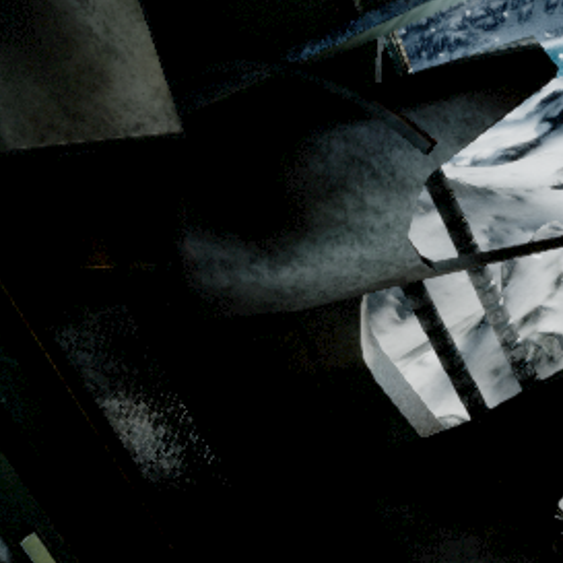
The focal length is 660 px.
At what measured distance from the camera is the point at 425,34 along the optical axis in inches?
612

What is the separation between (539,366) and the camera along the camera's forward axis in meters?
3.51

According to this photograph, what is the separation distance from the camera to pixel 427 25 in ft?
51.2

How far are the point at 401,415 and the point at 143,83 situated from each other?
846 millimetres

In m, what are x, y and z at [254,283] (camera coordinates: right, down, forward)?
(-0.04, 0.00, 1.06)

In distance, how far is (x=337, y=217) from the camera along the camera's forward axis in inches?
40.2

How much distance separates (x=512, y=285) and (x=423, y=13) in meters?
3.58

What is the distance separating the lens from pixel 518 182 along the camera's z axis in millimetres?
7475

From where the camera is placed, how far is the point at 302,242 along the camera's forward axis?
40.6 inches

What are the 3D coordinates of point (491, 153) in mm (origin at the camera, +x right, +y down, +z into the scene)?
(2797, -1752, 8789)

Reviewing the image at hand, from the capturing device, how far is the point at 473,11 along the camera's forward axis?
1514 cm

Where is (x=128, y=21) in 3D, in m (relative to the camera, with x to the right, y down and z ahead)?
(-0.21, -0.36, 0.87)

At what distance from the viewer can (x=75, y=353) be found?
4.25ft

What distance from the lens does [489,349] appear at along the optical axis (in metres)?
3.88
